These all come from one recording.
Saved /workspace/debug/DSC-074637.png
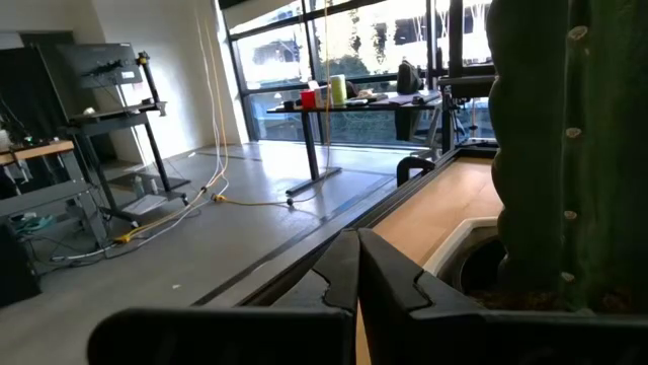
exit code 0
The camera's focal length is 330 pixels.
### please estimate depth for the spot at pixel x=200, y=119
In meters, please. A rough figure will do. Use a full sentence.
The camera depth at the spot at pixel x=200, y=119 is 5.1 metres.

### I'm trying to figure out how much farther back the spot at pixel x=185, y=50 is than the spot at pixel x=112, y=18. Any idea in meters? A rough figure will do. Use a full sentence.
Taking the spot at pixel x=112, y=18 as the reference, the spot at pixel x=185, y=50 is farther away by 0.8 metres.

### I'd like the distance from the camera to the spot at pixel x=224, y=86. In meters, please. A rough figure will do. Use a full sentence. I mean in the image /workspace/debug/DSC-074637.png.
The estimated depth of the spot at pixel x=224, y=86 from the camera is 5.0 metres.

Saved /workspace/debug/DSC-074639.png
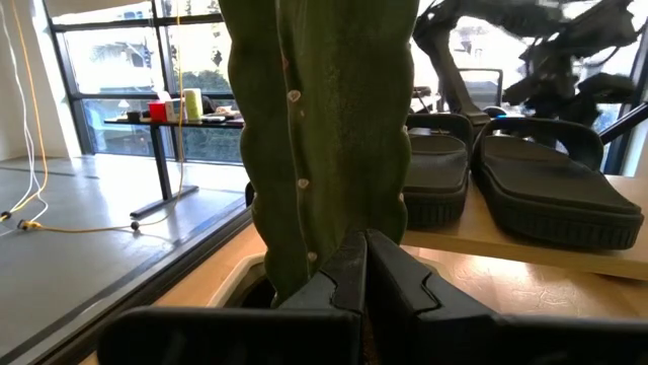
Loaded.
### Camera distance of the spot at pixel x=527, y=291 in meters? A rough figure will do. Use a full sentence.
The range from the camera to the spot at pixel x=527, y=291 is 0.4 metres.

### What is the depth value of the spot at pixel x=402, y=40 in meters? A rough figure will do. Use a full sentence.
From where the picture was taken, the spot at pixel x=402, y=40 is about 0.1 metres away.

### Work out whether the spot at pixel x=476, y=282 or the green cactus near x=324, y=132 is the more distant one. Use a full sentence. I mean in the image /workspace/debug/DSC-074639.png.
For the spot at pixel x=476, y=282 versus the green cactus near x=324, y=132, the deeper object is the spot at pixel x=476, y=282.

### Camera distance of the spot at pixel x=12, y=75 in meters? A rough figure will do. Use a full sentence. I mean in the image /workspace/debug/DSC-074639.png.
Looking through the camera, the spot at pixel x=12, y=75 is about 4.0 metres away.

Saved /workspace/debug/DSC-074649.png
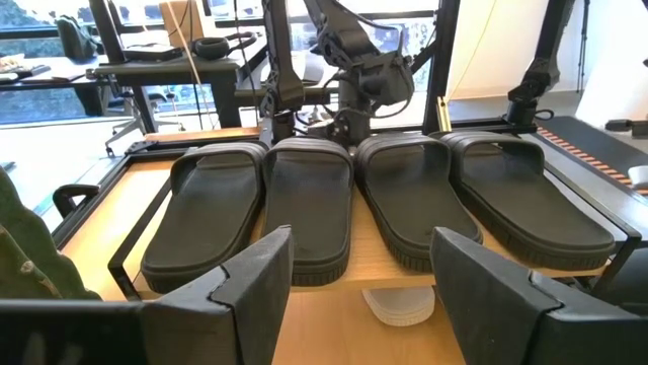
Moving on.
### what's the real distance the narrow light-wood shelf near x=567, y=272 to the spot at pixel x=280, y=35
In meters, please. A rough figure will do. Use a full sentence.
The narrow light-wood shelf near x=567, y=272 and the spot at pixel x=280, y=35 sit about 0.6 metres from each other.

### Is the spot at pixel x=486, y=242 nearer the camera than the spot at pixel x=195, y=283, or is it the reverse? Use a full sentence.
Depth-wise, of the spot at pixel x=486, y=242 and the spot at pixel x=195, y=283, the nearer is the spot at pixel x=195, y=283.

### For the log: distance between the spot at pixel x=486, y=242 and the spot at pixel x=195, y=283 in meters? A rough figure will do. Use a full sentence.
The distance separating the spot at pixel x=486, y=242 and the spot at pixel x=195, y=283 is roughly 0.3 metres.

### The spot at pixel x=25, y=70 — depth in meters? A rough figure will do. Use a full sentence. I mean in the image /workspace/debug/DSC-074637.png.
The spot at pixel x=25, y=70 appears at a camera distance of 2.4 metres.

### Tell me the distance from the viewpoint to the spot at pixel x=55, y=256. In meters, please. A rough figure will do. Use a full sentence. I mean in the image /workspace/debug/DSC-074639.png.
From the lens, the spot at pixel x=55, y=256 is about 2.2 metres away.

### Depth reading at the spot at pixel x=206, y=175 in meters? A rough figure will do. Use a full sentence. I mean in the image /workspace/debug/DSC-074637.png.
Along the camera's viewing axis, the spot at pixel x=206, y=175 is 4.0 metres out.

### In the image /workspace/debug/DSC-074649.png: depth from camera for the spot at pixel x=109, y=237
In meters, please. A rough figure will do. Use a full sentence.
As far as I can tell, the spot at pixel x=109, y=237 is 0.6 metres from the camera.

